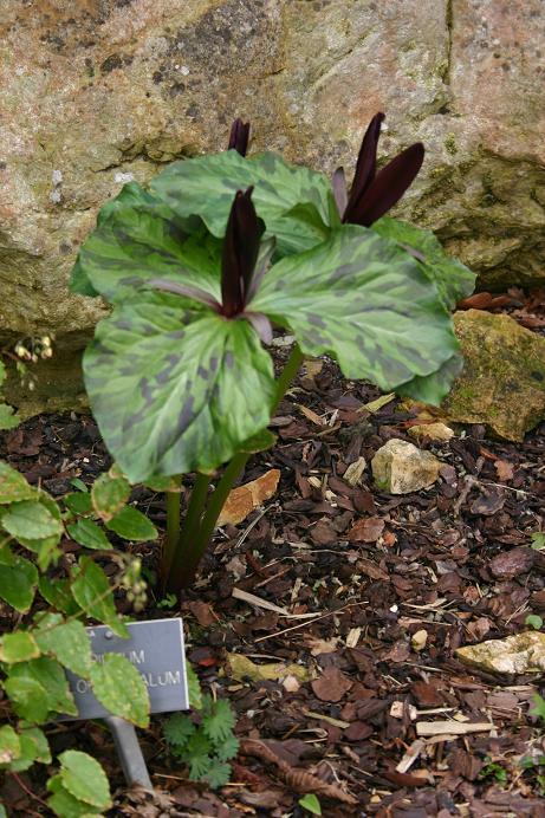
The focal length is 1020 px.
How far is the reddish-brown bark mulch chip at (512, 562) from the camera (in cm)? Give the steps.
Endpoints: (490, 571), (536, 554)
Real size ≈ 12.7 cm
Size in the image = √((536 − 490)² + (571 − 554)²) = 49 px
Distance from the camera = focal length × real size ÷ size in the image = 1020 × 12.7 ÷ 49 = 264.4 cm
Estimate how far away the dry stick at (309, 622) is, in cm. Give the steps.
Endpoints: (254, 640), (365, 602)
Real size ≈ 28.0 cm
Size in the image = √((365 − 254)² + (640 − 602)²) = 117 px
Distance from the camera = focal length × real size ÷ size in the image = 1020 × 28.0 ÷ 117 = 244.1 cm
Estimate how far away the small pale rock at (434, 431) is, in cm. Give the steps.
Endpoints: (408, 430), (454, 433)
Real size ≈ 13.4 cm
Size in the image = √((454 − 408)² + (433 − 430)²) = 46 px
Distance from the camera = focal length × real size ÷ size in the image = 1020 × 13.4 ÷ 46 = 297.1 cm
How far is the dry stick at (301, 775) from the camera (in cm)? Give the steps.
Endpoints: (242, 740), (351, 805)
Real size ≈ 24.9 cm
Size in the image = √((351 − 242)² + (805 − 740)²) = 127 px
Distance from the camera = focal length × real size ÷ size in the image = 1020 × 24.9 ÷ 127 = 200.0 cm
